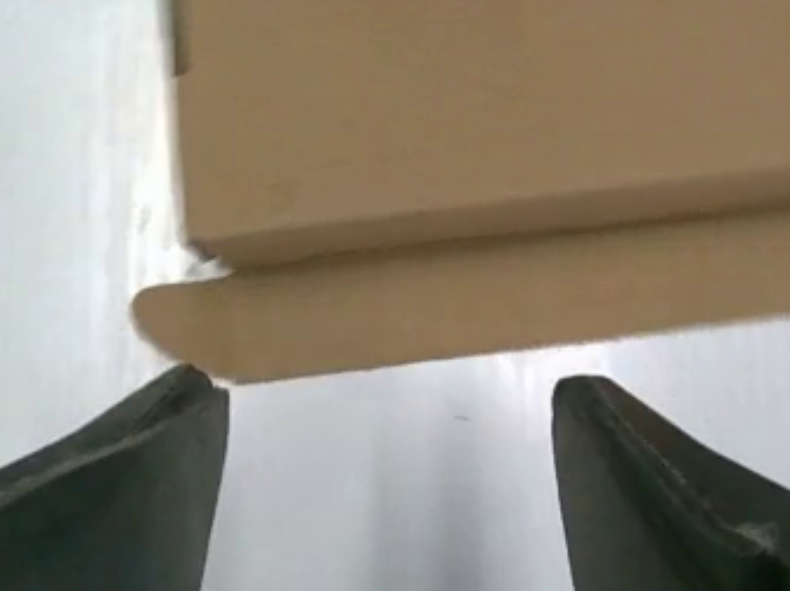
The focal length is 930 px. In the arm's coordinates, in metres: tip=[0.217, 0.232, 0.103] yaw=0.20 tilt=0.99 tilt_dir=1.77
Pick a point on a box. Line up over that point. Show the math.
Box: pixel (557, 13)
Where the gripper would land: (388, 390)
Error right in the image ≈ 0.039 m
Error up in the image ≈ 0.089 m
Image right, in the arm's axes = (cos(yaw), sin(yaw)) = (cos(0.20), sin(0.20)) = (0.980, 0.199)
Image up, in the arm's axes = (-sin(yaw), cos(yaw)) = (-0.199, 0.980)
Move = error right × image right + error up × image up = 0.039 × (0.980, 0.199) + 0.089 × (-0.199, 0.980) = (0.021, 0.095) m
Goal = tip + move = (0.217, 0.232) + (0.021, 0.095) = (0.238, 0.327) m
Distance to move = √(0.021² + 0.095²) = 0.097 m
Lined up to begin with (within 0.02 m)? 0.097 ≥ 0.02, so no
